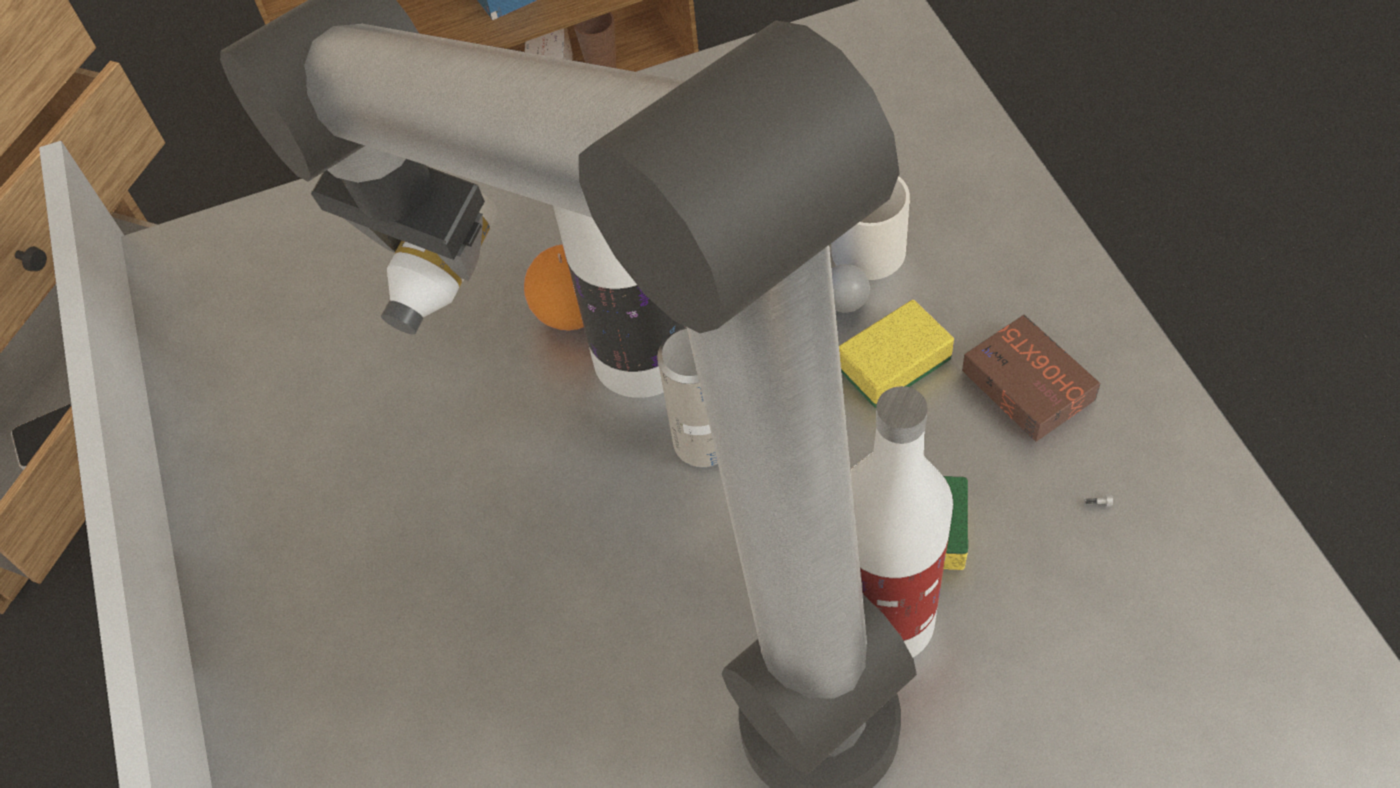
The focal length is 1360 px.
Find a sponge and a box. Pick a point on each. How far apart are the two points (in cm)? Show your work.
Sponge: at (895, 351), depth ≈ 115.3 cm
Box: at (1030, 377), depth ≈ 113.4 cm
Difference across the image ≈ 11.2 cm
Depth difference = 115.3 - 113.4 = 1.9 cm
Distance = √(difference across the image² + depth difference²) = √(11.2² + 1.9²) = 11.4 cm
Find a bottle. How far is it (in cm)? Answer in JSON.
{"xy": [902, 519], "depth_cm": 86.4}
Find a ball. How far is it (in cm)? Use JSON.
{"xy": [849, 287], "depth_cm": 118.6}
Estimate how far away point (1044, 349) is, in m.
1.15
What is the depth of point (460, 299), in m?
1.26
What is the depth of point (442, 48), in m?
0.70
